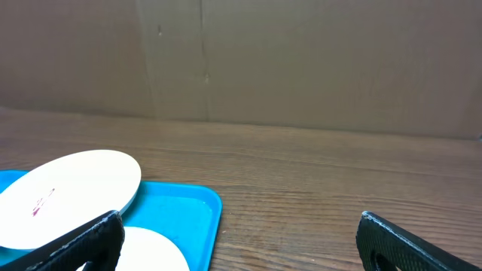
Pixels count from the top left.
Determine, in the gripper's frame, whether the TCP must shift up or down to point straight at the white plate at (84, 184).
Down.
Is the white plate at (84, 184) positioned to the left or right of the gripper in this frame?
Left.
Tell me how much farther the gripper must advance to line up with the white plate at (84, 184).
Approximately 0.239 meters.
